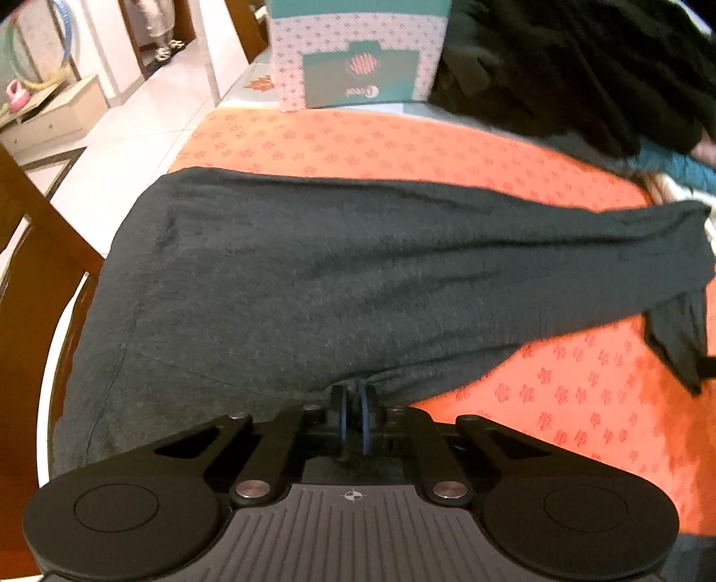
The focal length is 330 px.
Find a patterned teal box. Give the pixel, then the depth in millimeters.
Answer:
[358,58], 254 millimeters

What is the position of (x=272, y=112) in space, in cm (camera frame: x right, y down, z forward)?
(-8.4, -19.5, 29.1)

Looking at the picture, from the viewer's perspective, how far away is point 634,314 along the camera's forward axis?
0.680 feet

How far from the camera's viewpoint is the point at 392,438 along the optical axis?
0.311 feet

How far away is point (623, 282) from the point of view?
0.211 metres

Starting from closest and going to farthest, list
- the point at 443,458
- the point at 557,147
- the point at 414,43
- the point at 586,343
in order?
1. the point at 443,458
2. the point at 586,343
3. the point at 414,43
4. the point at 557,147

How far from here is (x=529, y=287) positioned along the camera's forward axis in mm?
205

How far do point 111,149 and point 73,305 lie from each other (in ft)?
5.743

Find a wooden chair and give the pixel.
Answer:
(30, 251)

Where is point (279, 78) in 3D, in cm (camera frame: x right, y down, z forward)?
(-7.1, -21.3, 25.7)

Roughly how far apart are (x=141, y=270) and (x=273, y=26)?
0.226m

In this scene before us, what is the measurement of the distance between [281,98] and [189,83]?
2124 millimetres

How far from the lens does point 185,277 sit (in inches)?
7.79

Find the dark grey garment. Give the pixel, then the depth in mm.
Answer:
(358, 269), 205 mm

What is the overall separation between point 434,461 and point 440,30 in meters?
0.348

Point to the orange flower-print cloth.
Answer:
(446,147)

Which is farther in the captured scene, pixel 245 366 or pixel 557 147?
pixel 557 147

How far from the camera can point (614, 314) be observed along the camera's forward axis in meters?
0.202

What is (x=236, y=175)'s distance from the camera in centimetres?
23.2

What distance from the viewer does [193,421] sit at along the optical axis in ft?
0.523

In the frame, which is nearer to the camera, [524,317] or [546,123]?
[524,317]
